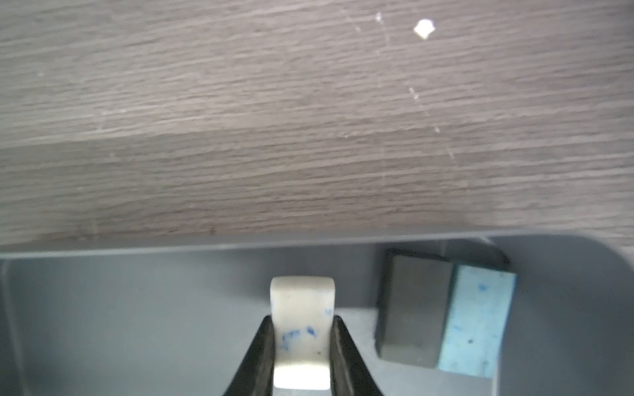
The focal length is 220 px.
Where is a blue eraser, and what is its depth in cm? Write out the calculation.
Position in the image: (483, 287)
Edges: (467, 374), (486, 268)
Apparent size = √((486 - 467)² + (374 - 268)²) = 108 px
Physical size ≈ 4.4 cm
Depth = focal length × physical size / apparent size = 220 × 4.4 / 108 = 9.0 cm
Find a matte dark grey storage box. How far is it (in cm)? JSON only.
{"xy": [133, 316], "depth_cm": 11.8}
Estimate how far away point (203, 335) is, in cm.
11.6
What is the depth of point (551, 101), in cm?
9.4
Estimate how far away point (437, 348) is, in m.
0.096
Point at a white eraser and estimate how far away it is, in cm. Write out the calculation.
Position in the image: (302, 296)
Edges: (274, 333), (329, 333)
Apparent size = 329 - 274 = 55 px
Physical size ≈ 2.0 cm
Depth = focal length × physical size / apparent size = 220 × 2.0 / 55 = 8.0 cm
